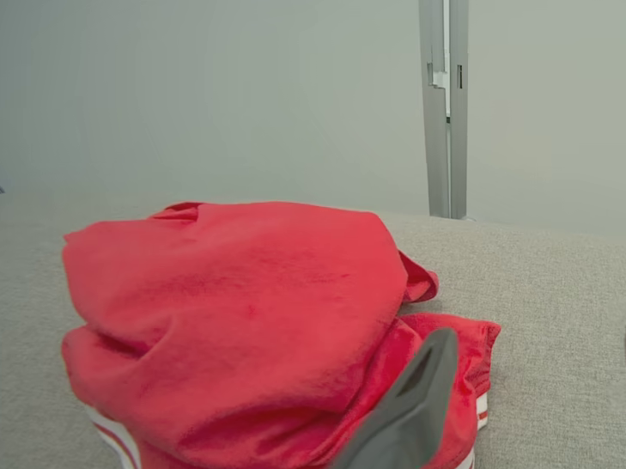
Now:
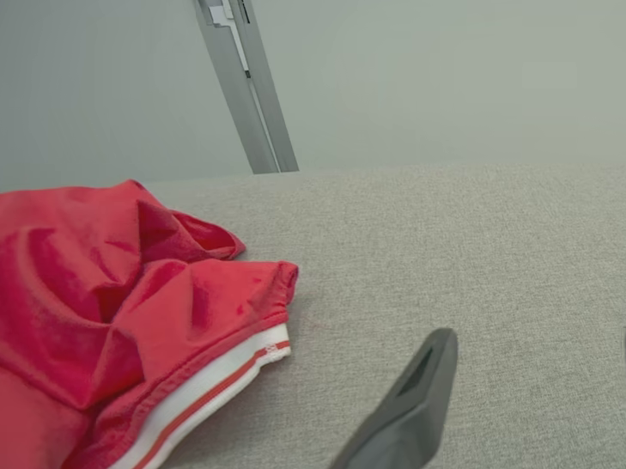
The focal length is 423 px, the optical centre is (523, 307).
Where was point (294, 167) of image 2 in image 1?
[463, 213]
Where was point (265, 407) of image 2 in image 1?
hidden
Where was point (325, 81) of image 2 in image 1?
[508, 144]
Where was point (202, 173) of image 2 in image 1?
[388, 203]
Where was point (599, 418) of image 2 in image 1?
out of view
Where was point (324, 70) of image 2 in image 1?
[510, 134]
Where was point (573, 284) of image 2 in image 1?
out of view
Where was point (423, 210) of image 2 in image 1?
[597, 284]
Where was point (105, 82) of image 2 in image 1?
[337, 118]
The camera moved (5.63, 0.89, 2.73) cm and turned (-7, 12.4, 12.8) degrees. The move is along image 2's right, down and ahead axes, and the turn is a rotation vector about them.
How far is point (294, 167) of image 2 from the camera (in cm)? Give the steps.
Same point in image 1: (463, 213)
Lens distortion: small
With the camera's turn undone = (463, 213) rotated by (7, -12.4, -12.8) degrees = (334, 178)
Shift in x = 334 − 294 = 40 px
Pixels from centre = 334 − 523 = -189 px
Depth = (focal length × move right − pixels from centre × move ahead) ÷ shift = (423 × 5.63 − (-189) × 2.73) ÷ 40 = (2381.49 − (-515.97)) ÷ 40 = 2897.46 ÷ 40 = 72.4 cm
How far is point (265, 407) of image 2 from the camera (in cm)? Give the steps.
Same point in image 1: hidden, so can't triangulate
Depth by eye ≈ 19.9 cm
